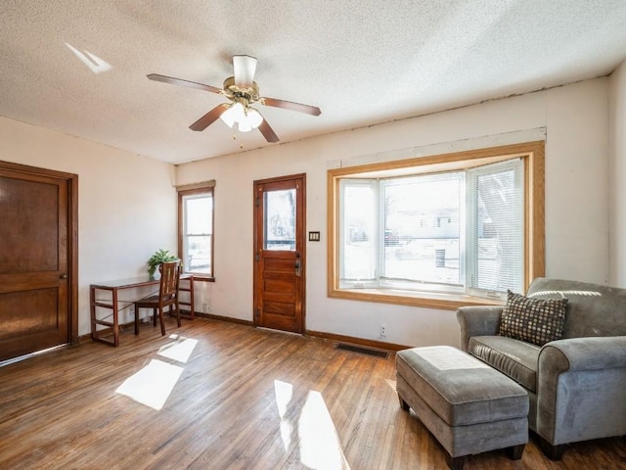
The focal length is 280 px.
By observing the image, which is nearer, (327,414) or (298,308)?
(327,414)

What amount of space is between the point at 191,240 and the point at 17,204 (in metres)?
2.23

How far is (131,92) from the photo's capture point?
2.53 meters

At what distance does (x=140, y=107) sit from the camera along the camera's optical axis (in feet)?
9.22

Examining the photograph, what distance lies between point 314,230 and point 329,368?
1.67 meters

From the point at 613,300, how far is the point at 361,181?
2.59m

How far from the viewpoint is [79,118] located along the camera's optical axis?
10.0 feet

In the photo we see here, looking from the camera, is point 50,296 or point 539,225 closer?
point 539,225

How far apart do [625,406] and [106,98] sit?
180 inches

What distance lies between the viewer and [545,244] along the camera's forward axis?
256 cm

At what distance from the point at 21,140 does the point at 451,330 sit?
5217 millimetres

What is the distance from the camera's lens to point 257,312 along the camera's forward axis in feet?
13.5

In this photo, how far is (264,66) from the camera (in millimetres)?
2168

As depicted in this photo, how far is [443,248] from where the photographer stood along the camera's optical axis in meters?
3.39

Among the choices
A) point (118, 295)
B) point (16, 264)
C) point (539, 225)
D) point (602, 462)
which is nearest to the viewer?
point (602, 462)

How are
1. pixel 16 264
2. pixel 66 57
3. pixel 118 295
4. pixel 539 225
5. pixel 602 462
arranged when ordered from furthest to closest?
pixel 118 295 → pixel 16 264 → pixel 539 225 → pixel 66 57 → pixel 602 462

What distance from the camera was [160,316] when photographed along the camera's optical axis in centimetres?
375

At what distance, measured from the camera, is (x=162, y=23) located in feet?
5.68

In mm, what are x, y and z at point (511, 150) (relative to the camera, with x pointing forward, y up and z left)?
(2701, 828, -1938)

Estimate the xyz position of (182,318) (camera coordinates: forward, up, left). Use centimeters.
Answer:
(462, -140, 219)

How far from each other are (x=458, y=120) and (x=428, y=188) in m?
0.84

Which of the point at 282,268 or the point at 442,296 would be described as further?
the point at 282,268

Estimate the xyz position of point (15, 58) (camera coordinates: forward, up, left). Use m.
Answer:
(2.04, 1.31, 2.20)
